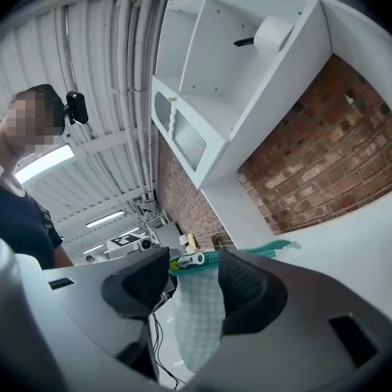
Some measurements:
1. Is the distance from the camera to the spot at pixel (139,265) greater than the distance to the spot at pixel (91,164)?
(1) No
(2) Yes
1
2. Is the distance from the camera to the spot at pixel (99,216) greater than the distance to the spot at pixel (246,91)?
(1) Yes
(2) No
1
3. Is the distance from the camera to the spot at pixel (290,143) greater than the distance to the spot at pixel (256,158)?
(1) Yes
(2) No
2
